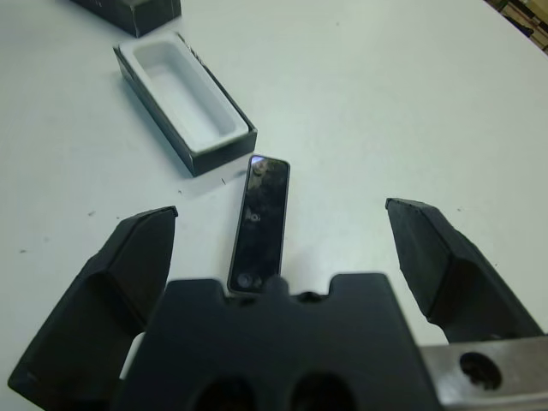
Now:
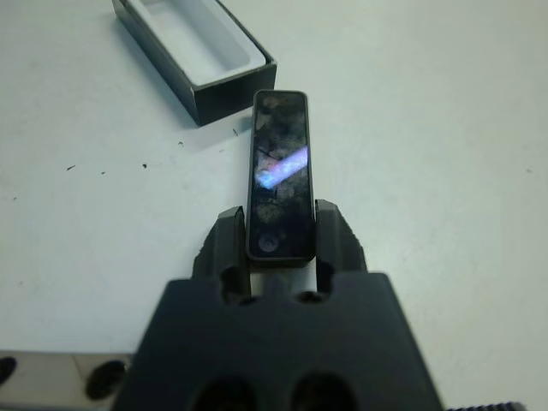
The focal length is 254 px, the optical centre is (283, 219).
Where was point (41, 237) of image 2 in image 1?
[73, 271]
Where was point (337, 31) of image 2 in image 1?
[307, 90]
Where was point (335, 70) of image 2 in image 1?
[304, 126]
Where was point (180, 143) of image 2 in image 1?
[179, 191]
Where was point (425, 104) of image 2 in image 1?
[375, 155]
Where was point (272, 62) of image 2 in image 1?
[254, 130]
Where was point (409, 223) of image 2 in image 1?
[355, 254]
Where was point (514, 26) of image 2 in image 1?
[460, 76]
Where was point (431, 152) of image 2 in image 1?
[376, 196]
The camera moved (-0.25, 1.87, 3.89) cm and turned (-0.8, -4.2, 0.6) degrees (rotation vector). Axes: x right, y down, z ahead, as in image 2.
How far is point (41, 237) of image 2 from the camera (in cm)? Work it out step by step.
Match in image 1: (73, 271)
Lens distortion: small
With the camera's turn undone = (73, 271) rotated by (0.8, 4.2, -0.6) degrees = (104, 267)
Shift in x = 104 - 41 = 63 px
Pixels from centre = 104 - 283 = -179 px
Depth = (focal length * move right - pixels from centre * move ahead) / shift = (254 * (-0.25) - (-179) * 3.89) / 63 = (-63.5 - (-696.31)) / 63 = 632.81 / 63 = 10.0 cm
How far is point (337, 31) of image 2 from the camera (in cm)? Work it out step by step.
Match in image 1: (307, 90)
Lens distortion: small
With the camera's turn undone = (307, 90) rotated by (0.8, 4.2, -0.6) degrees = (325, 84)
Shift in y = 84 - 31 = 53 px
Pixels from centre = 84 - 219 = -135 px
Depth = (focal length * move down - pixels from centre * move ahead) / shift = (254 * 1.87 - (-135) * 3.89) / 53 = (474.98 - (-525.15)) / 53 = 1000.13 / 53 = 18.9 cm
